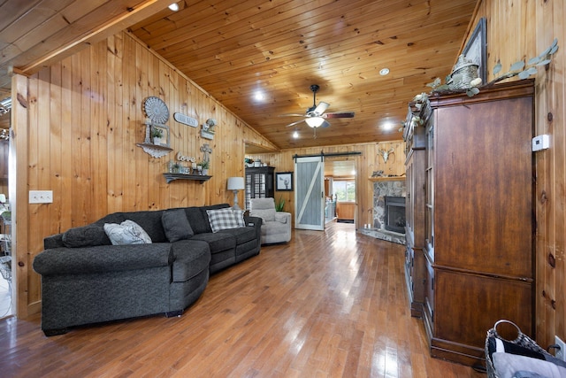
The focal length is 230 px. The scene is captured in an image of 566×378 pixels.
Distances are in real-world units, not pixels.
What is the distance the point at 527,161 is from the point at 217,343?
2.46m

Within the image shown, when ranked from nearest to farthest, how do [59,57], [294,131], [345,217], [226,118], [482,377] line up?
[482,377] → [59,57] → [226,118] → [294,131] → [345,217]

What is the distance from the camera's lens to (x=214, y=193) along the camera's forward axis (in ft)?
15.5

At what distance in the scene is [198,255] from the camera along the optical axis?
8.00 ft

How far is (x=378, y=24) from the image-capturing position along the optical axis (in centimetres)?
284

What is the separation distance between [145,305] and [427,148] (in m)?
2.95

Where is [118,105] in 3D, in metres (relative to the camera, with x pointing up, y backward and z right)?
(1.11, -3.06, -2.20)

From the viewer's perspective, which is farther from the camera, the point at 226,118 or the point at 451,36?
the point at 226,118

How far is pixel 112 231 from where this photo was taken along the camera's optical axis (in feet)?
7.43

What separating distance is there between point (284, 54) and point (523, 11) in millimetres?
2572

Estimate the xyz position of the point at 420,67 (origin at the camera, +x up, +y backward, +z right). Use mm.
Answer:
(1862, -3531, 2113)

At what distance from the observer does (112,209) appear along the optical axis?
2.99 m

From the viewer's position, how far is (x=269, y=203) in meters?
5.39

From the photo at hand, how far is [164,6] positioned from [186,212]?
107 inches

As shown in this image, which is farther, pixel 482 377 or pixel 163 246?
pixel 163 246

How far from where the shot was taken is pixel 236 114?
5340mm

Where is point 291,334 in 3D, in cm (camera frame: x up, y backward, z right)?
(-119, -189, 7)

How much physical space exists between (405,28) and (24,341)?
4945 mm

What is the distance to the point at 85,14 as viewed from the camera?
1.61 meters

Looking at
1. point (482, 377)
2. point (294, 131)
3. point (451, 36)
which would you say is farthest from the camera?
point (294, 131)

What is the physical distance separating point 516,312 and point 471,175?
89 centimetres

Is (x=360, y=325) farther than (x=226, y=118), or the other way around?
(x=226, y=118)

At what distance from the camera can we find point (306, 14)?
274 centimetres
